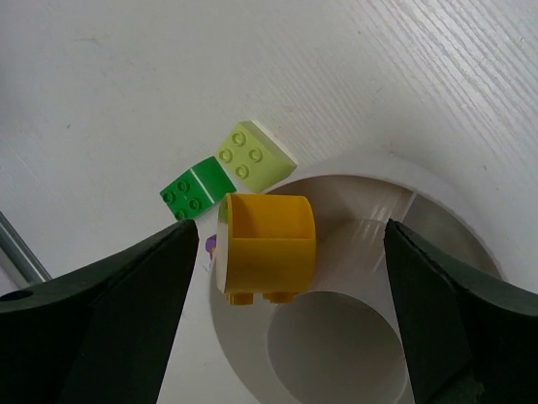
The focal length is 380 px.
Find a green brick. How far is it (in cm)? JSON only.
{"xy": [204, 185], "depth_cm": 27.9}
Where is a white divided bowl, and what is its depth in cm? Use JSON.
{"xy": [324, 353], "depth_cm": 17.2}
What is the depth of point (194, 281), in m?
0.32
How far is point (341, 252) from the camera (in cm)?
16.2
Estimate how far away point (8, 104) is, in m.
0.34
